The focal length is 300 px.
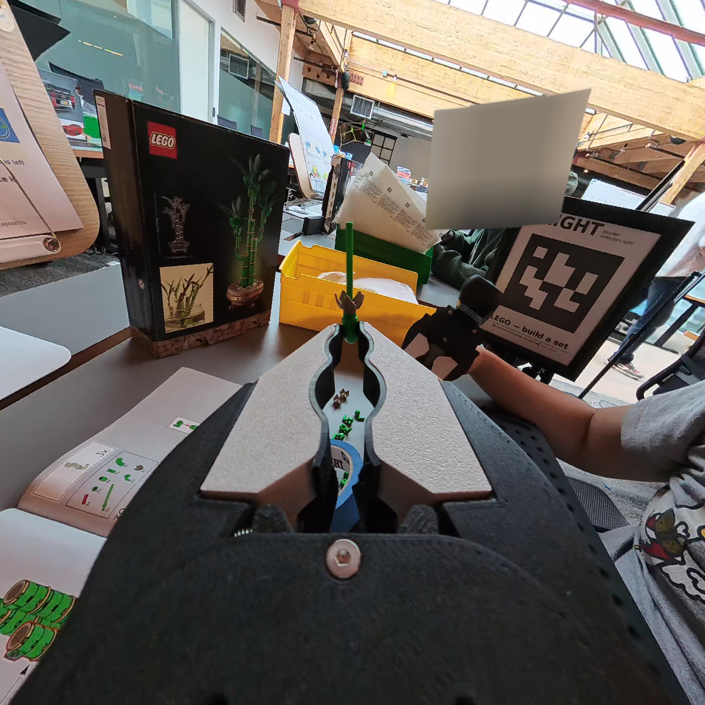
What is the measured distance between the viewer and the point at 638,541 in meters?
0.329

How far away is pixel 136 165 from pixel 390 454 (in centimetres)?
34.1

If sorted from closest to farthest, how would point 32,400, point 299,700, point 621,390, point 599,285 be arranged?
point 299,700, point 32,400, point 599,285, point 621,390

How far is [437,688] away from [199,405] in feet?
1.138

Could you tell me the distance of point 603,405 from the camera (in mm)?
2245

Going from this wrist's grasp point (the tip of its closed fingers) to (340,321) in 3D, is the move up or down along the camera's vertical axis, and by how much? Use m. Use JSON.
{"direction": "up", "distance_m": 0.041}

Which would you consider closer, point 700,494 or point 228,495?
point 228,495

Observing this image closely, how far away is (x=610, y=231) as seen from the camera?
50.0 centimetres

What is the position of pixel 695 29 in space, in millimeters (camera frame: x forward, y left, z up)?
(4110, -4768, 4487)

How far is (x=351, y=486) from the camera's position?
8.72 inches

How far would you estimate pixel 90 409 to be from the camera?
0.957ft

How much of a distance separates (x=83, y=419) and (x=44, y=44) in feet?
5.838

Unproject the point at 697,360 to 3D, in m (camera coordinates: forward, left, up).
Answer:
(1.438, -1.675, -0.037)

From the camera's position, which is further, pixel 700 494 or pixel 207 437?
pixel 700 494

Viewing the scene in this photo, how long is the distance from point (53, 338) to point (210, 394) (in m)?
0.202

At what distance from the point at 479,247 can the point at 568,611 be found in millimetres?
1177

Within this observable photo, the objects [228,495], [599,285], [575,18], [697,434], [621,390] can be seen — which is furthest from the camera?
[575,18]

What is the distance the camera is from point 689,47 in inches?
176.36

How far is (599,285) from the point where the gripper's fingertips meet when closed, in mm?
595

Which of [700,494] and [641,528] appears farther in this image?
[641,528]

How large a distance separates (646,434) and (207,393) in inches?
21.20

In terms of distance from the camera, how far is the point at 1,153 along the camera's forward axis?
9.37 inches

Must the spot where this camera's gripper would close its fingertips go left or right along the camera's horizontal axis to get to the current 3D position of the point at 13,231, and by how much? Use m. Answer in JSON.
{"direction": "left", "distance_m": 0.276}

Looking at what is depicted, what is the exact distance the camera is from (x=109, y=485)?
23.2 cm

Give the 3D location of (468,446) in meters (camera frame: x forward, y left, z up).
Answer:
(0.074, -0.029, -0.023)

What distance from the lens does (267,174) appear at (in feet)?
1.240

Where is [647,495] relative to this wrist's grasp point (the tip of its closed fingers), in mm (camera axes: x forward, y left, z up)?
(1383, -1535, -755)
